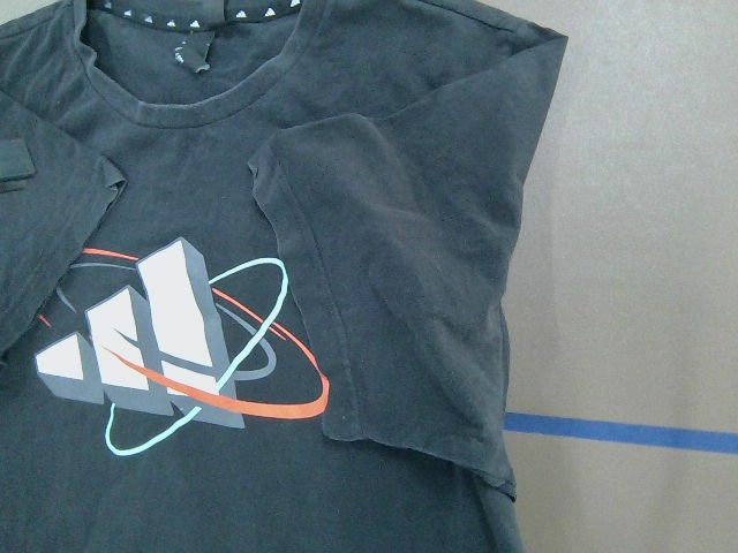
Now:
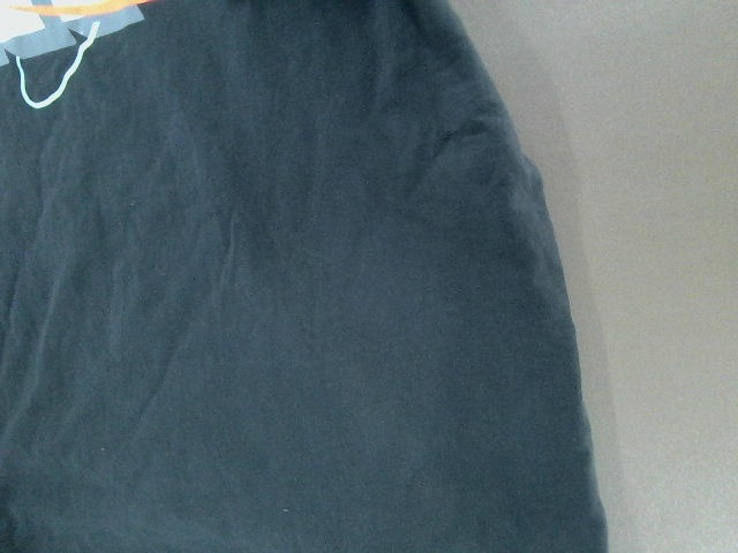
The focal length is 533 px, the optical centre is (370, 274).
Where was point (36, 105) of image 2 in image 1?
[115, 450]
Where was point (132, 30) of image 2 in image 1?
[229, 431]
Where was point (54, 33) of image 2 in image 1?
[155, 399]
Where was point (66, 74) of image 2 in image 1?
[154, 437]
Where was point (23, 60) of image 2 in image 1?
[117, 408]
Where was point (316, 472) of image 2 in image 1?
out of view
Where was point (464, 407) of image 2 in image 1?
out of view
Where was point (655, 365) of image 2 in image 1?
out of view
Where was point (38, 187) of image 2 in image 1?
[88, 526]
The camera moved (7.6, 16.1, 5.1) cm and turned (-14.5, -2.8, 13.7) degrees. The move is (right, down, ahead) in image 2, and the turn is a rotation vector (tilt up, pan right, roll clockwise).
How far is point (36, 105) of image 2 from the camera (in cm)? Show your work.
Same point in image 1: (115, 450)
Lens distortion: small
Corrected for the turn = (115, 450) rotated by (14.5, 2.8, -13.7) degrees = (190, 356)
Parallax in y = 356 - 105 = 251 px
Pixels from centre = 356 - 274 = 82 px
Depth = (focal length * move down - pixels from centre * move ahead) / parallax = (533 * 16.1 - 82 * 5.1) / 251 = (8581.3 - 418.2) / 251 = 8163.1 / 251 = 32.5 cm
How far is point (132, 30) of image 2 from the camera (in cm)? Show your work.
Same point in image 1: (229, 431)
Lens distortion: small
Corrected for the turn = (229, 431) rotated by (14.5, 2.8, -13.7) degrees = (285, 316)
Parallax in y = 316 - 30 = 286 px
Pixels from centre = 316 - 274 = 42 px
Depth = (focal length * move down - pixels from centre * move ahead) / parallax = (533 * 16.1 - 42 * 5.1) / 286 = (8581.3 - 214.2) / 286 = 8367.1 / 286 = 29.3 cm
